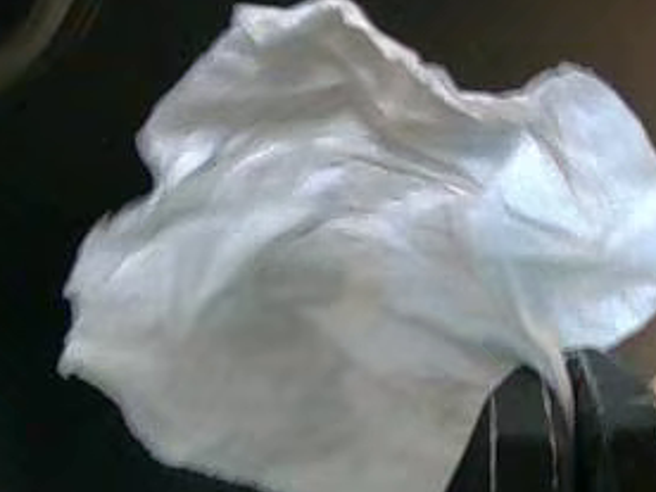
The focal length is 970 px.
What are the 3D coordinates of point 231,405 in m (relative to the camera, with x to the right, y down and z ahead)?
(-0.012, 0.021, 0.132)

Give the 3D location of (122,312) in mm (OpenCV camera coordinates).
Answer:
(-26, 8, 131)

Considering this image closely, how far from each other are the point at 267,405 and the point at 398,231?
3.1cm

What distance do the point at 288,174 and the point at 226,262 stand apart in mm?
13

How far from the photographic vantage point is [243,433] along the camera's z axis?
0.133m

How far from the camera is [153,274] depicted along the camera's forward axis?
129 mm

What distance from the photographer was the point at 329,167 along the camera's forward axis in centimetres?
12.4

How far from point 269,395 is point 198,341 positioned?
1.2 cm

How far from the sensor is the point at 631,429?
0.085m

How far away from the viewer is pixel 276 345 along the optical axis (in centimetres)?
12.7

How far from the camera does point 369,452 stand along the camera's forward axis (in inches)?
5.04

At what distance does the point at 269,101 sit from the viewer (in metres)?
0.130

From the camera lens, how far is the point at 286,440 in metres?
0.133

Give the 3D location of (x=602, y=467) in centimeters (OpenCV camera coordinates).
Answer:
(2.3, 1.9, 8.1)

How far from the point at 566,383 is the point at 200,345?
0.049 m

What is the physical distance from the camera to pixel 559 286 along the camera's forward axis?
11.5 centimetres
